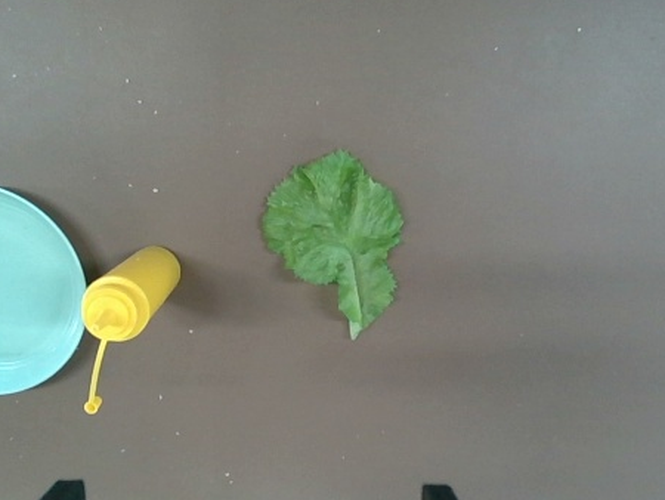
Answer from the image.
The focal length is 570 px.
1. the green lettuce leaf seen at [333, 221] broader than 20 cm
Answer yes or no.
no
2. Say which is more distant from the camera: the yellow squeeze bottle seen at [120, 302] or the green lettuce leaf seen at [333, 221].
the green lettuce leaf
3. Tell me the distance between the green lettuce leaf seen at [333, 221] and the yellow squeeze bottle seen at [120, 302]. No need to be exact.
0.21 m
